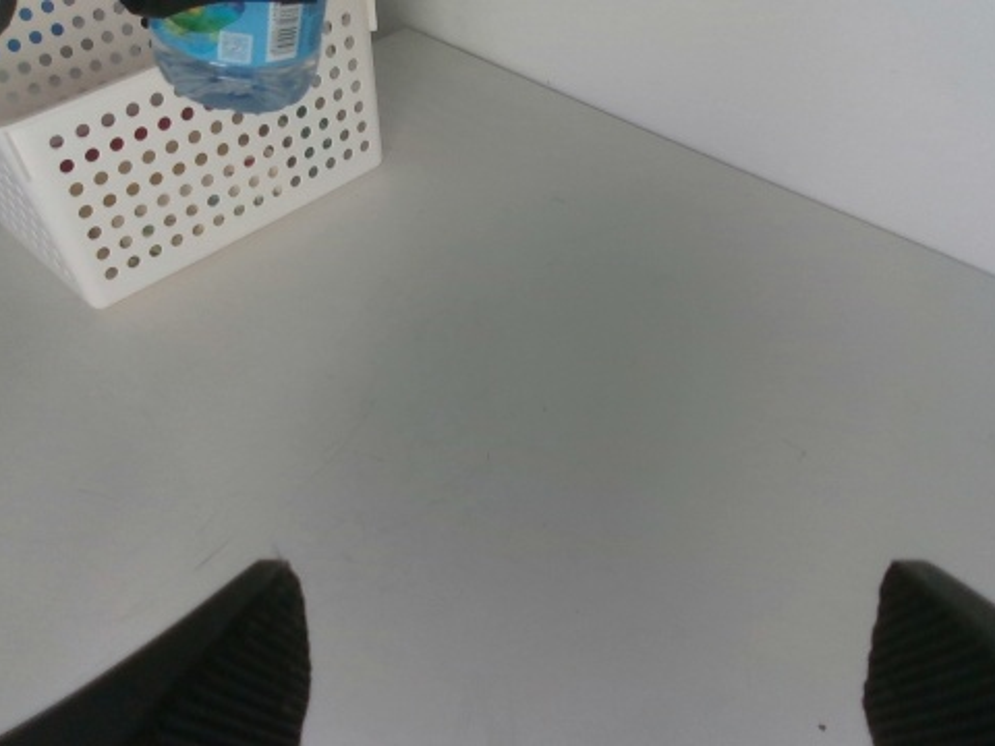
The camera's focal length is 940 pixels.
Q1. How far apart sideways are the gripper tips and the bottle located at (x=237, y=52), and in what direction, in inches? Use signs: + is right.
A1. -4.6

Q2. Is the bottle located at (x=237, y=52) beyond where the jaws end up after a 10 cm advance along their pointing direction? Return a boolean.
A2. true

